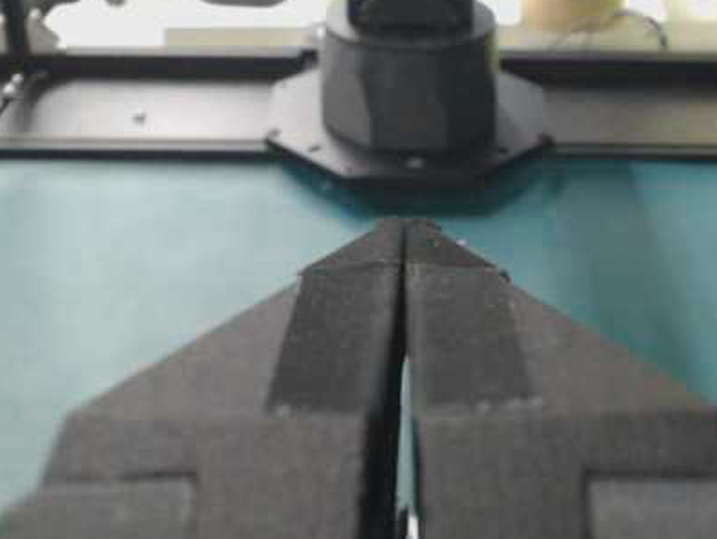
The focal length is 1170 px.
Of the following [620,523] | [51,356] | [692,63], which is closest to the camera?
[620,523]

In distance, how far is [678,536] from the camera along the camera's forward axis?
0.255 feet

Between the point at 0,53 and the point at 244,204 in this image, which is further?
the point at 0,53

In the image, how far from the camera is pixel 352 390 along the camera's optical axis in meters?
0.099

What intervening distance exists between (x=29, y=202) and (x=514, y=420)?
2.028 ft

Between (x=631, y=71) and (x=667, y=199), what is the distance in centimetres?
16.2

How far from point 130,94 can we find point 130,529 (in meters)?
0.732

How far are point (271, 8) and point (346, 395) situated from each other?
911mm

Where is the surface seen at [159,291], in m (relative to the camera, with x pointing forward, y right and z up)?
(0.594, -0.100, -0.011)

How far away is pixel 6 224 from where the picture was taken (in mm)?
654

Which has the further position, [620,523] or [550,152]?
[550,152]

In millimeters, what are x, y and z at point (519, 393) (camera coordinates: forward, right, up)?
(94, 13, -10)

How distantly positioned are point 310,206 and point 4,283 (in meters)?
0.169

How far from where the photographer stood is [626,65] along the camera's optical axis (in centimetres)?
78.7

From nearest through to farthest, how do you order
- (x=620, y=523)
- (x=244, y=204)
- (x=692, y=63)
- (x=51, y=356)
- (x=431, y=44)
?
(x=620, y=523), (x=51, y=356), (x=431, y=44), (x=244, y=204), (x=692, y=63)

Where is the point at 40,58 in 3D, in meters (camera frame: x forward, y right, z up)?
(0.805, -0.216, 0.144)

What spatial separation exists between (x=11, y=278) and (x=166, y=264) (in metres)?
0.078

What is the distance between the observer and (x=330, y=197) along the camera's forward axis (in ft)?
2.205

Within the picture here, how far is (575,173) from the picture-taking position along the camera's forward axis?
0.685 meters

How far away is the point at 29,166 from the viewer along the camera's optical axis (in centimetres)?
71.0

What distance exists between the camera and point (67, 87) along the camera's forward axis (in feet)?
2.621

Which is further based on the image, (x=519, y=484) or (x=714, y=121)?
(x=714, y=121)

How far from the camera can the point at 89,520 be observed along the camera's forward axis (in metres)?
0.081
